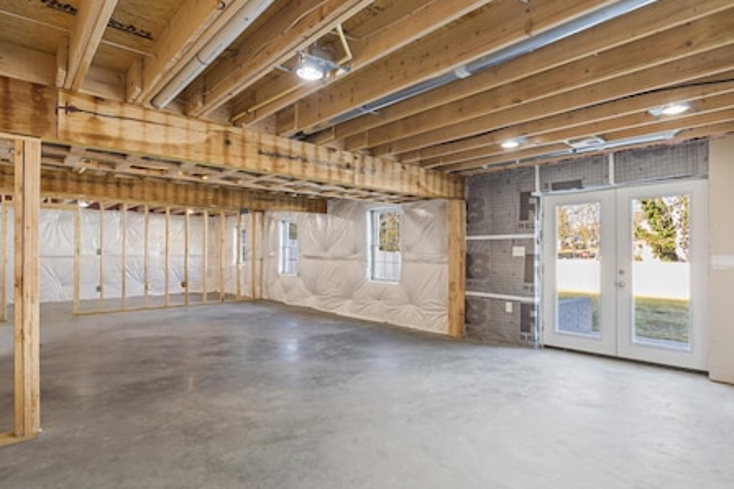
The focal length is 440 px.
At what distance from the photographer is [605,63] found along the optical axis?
2.59 meters

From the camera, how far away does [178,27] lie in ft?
7.92

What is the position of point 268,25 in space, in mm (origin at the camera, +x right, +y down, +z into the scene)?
(-524, -1196, 2521)

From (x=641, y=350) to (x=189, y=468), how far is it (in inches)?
172

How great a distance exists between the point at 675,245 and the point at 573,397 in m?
2.08

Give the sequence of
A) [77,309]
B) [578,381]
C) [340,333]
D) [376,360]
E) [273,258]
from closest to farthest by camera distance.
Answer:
[578,381]
[376,360]
[340,333]
[77,309]
[273,258]

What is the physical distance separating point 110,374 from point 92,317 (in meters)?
4.20

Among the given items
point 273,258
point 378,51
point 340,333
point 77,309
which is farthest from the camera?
point 273,258

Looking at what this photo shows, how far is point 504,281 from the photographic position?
5.60 m

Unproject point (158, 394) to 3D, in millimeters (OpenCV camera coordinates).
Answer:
(-1717, 1266, 3793)

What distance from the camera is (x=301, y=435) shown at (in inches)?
113

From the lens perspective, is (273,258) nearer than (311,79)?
No

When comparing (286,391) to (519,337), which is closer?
(286,391)

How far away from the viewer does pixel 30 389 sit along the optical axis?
299 cm

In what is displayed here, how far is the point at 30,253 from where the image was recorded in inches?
118

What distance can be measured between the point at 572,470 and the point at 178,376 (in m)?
3.55

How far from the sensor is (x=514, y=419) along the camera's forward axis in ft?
9.90

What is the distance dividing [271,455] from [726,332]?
162 inches

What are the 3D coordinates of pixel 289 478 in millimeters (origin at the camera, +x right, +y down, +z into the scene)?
(-398, 1248, 2327)

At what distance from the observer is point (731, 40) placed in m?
2.11

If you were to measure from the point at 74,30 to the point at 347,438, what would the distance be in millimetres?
2831

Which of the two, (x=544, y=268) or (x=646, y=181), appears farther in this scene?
(x=544, y=268)

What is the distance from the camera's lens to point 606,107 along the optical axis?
3263 millimetres
